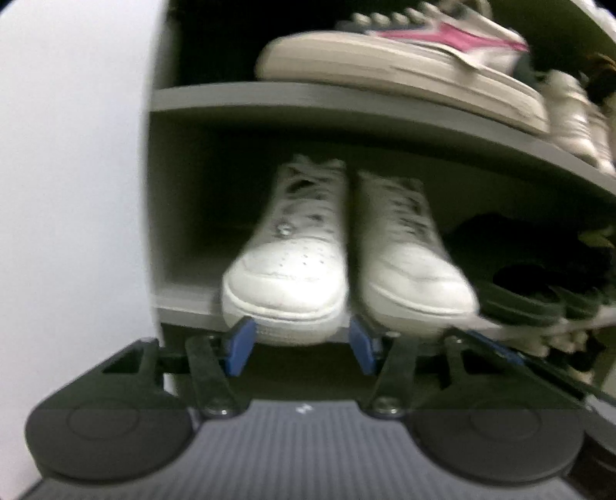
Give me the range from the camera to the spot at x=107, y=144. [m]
It's 0.147 m away.

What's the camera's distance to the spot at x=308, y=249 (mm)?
224 mm.

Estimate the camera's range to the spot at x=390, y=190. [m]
0.286 m or so.

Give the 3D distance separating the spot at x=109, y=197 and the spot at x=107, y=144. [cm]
Roughly 3.7 cm.

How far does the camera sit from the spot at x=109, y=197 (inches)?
It's roughly 6.3 in from the lens.

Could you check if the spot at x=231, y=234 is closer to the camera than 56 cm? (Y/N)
Y

